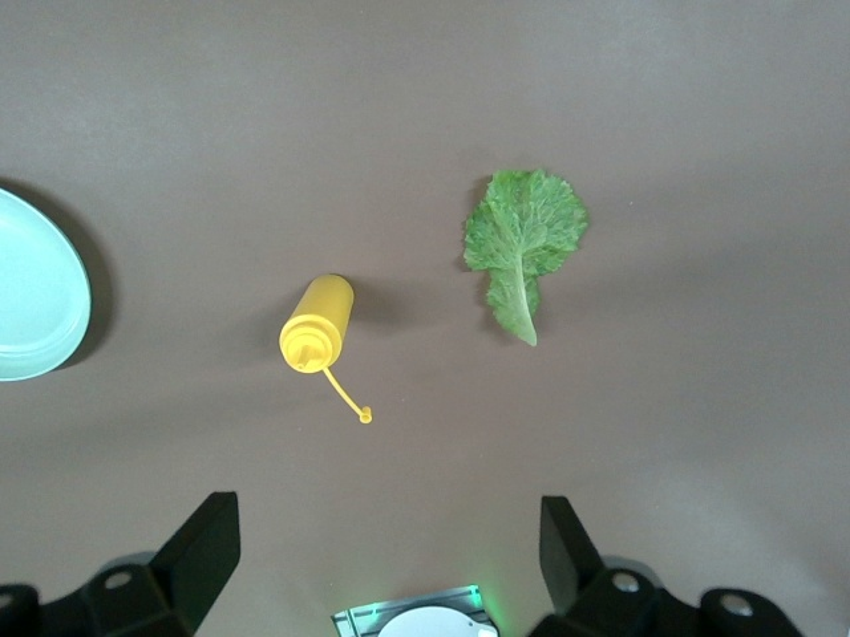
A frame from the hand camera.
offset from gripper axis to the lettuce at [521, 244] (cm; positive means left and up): -10.4, 9.4
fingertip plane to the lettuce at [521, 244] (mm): 346
